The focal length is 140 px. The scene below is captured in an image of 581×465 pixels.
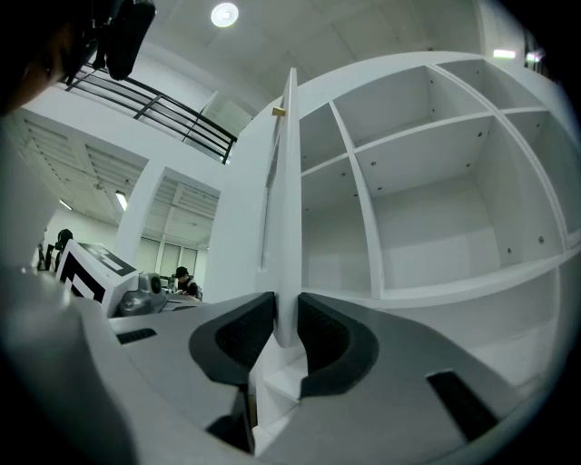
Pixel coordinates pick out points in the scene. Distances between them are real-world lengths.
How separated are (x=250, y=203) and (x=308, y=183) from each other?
2.424ft

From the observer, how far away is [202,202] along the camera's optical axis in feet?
7.77

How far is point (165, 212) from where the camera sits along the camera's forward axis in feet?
8.00

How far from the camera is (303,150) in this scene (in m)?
0.62

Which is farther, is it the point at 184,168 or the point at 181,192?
the point at 181,192

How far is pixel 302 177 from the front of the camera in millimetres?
377

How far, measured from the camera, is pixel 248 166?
1.31 m

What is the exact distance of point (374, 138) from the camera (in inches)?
19.46

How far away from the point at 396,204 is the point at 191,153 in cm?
216.7

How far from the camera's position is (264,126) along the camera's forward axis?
4.677 feet

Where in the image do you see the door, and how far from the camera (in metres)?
(289, 183), 0.132 metres

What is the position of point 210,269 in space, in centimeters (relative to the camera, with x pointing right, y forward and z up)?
(-83.3, 128.5, -42.5)

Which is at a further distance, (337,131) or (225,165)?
(225,165)

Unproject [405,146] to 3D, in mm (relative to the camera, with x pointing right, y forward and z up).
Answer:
(263, 231, 187)

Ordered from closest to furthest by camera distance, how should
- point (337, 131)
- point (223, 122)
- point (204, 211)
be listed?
1. point (337, 131)
2. point (204, 211)
3. point (223, 122)

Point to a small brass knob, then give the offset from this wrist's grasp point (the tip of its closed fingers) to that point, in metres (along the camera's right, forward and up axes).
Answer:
(279,112), offset (-0.011, 0.077, 0.242)

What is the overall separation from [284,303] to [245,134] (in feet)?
8.26

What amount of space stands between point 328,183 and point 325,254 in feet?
0.86

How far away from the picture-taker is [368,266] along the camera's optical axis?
397mm
